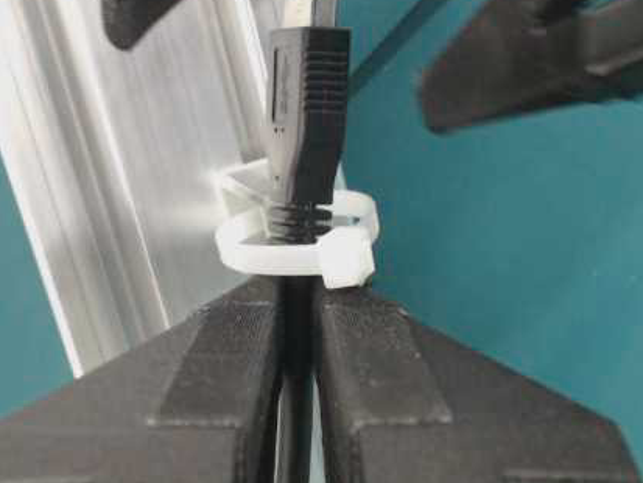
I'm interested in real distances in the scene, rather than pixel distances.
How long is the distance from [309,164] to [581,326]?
128mm

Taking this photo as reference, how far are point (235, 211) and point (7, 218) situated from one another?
0.170ft

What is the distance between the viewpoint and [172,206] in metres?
0.19

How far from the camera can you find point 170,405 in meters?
0.09

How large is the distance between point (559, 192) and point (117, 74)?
116mm

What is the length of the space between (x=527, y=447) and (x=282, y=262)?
7.7cm

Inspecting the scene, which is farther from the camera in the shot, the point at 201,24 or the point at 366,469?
the point at 201,24

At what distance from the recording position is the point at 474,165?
239 mm

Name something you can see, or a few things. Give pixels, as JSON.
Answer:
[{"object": "USB cable", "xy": [304, 109]}]

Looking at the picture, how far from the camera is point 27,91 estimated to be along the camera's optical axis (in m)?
0.18

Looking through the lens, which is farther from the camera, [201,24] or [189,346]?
[201,24]

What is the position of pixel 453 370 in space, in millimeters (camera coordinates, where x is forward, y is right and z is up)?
(102, 13, -13)

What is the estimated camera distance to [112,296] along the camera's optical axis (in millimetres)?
190

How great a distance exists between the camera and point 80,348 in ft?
0.62

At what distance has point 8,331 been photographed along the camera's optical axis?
210 millimetres

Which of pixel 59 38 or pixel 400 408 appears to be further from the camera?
pixel 59 38

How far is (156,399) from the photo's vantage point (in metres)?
0.09

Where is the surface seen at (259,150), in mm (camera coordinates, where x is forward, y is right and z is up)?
(194, -12, 17)
